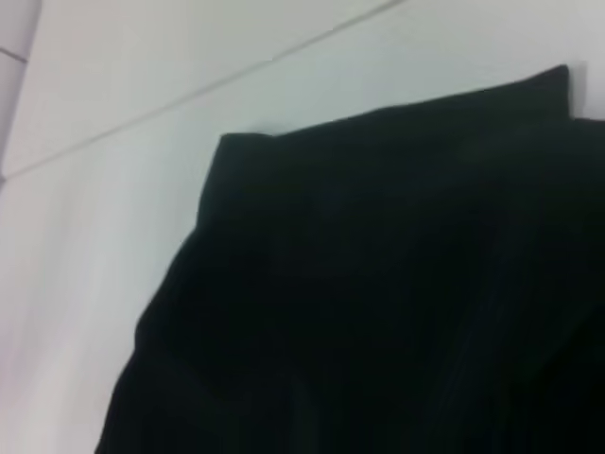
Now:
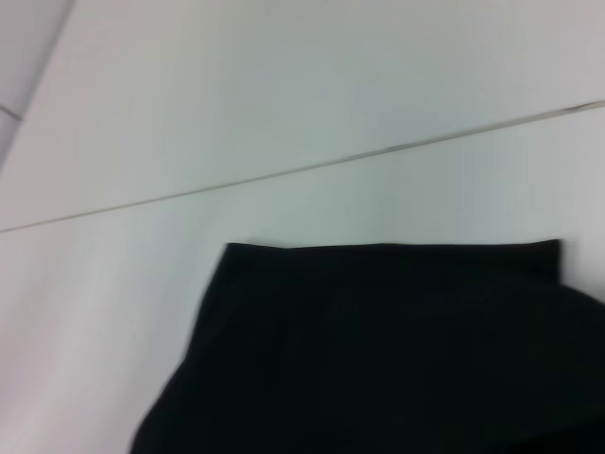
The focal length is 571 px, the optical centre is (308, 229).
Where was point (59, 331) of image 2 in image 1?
[76, 255]
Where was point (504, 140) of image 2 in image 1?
out of view
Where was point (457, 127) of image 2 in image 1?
out of view
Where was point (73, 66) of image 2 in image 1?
out of view
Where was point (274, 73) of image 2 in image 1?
out of view
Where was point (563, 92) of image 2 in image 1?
out of view
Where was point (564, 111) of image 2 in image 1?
out of view
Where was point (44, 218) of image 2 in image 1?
[52, 152]
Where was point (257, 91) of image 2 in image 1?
out of view
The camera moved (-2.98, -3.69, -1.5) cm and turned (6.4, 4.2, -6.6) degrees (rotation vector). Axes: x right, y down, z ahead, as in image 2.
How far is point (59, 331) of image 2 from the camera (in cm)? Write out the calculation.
Match in image 1: (76, 255)
Lens distortion: small
Corrected for the turn = (76, 255) rotated by (-6.4, -4.2, 6.6) degrees = (18, 291)
Shift in x = 18 - 59 = -41 px
Pixels from centre = 18 - 308 = -290 px
Depth = (focal length * move right - pixels from centre * move ahead) / shift = (571 * (-2.98) - (-290) * (-1.5)) / (-41) = (-1701.58 - 435) / (-41) = -2136.58 / (-41) = 52.1 cm
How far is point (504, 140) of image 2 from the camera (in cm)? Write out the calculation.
Match in image 1: out of view, so can't triangulate
Depth by eye: about 34.0 cm
